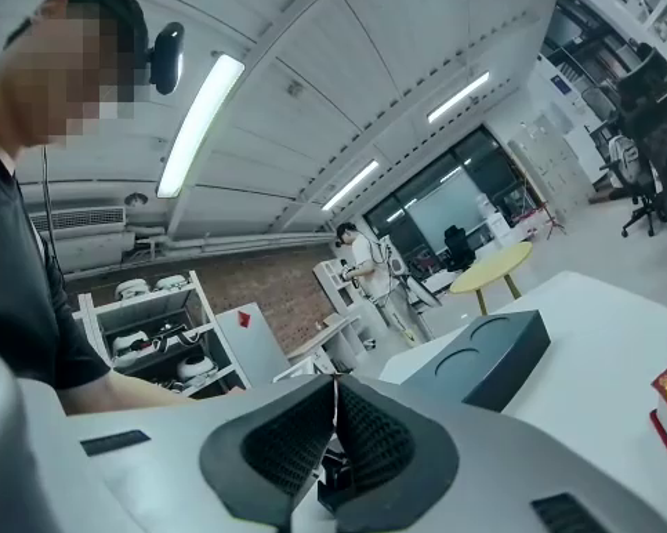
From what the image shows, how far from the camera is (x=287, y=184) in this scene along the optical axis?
312.6cm

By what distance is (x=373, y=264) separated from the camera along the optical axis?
1923mm

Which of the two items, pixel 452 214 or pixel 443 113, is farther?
pixel 452 214

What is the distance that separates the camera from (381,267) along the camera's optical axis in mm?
1913

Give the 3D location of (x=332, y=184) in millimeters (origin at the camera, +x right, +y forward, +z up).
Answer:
(-28, 3847, 1571)

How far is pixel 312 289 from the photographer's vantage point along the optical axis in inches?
165.03

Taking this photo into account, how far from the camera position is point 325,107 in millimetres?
2081

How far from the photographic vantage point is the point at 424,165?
4220mm

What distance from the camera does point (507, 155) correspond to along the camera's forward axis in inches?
133.20

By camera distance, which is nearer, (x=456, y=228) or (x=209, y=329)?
(x=209, y=329)

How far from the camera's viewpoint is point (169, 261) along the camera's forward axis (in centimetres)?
234.2

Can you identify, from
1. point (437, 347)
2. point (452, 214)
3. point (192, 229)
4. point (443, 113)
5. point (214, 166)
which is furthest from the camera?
point (452, 214)

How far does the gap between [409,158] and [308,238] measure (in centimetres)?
291.0

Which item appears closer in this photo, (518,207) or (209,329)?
(209,329)

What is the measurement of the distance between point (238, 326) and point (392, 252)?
5.568 ft

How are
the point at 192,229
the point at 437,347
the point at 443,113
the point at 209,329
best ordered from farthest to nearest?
the point at 443,113, the point at 192,229, the point at 209,329, the point at 437,347

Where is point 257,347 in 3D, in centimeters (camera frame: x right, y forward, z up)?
(-78.6, 199.8, -83.0)

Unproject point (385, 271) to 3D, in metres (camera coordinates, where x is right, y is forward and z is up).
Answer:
(0.486, 1.895, -0.043)

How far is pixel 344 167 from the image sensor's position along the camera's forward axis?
311.1 centimetres

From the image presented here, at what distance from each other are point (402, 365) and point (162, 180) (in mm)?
2020

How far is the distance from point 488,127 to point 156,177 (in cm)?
563.2

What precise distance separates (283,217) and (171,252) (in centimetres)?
208.8

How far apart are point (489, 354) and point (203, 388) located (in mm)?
2506
